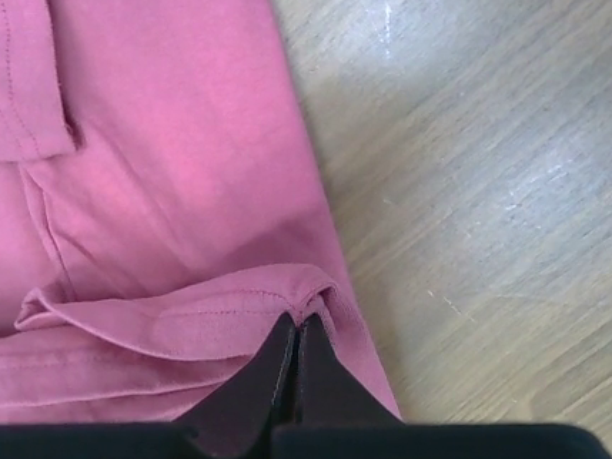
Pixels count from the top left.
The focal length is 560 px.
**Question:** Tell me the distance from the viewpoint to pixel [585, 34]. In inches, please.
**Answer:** 7.5 inches

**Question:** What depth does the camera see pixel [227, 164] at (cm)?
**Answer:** 20.9 centimetres

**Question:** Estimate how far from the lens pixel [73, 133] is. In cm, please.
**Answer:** 20.7 centimetres

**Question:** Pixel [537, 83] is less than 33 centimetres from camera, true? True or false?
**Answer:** True

